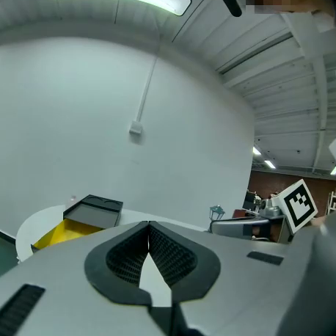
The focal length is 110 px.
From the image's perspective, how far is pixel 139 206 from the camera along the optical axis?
0.90 meters

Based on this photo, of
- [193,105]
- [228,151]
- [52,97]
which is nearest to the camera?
[52,97]

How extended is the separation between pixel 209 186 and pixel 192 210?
331 mm

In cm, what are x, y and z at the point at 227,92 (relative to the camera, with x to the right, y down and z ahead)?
(90.6, -106.5, 137.2)

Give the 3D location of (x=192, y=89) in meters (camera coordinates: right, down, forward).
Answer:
(0.296, -0.842, 1.067)

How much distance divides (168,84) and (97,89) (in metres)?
0.66

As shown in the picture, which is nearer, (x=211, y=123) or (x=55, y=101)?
(x=55, y=101)

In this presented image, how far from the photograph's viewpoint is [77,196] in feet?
2.15

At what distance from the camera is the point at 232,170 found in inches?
56.88

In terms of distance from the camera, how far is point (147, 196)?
0.92m

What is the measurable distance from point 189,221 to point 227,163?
2.783 feet

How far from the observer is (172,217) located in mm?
1064

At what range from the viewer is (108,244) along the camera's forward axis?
0.205 feet

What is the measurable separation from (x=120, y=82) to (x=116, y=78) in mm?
53

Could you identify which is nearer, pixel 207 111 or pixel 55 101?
pixel 55 101

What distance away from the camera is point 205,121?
1166 mm

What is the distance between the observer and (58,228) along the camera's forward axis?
0.24 meters

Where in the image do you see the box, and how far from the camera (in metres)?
(92, 210), 0.402 metres
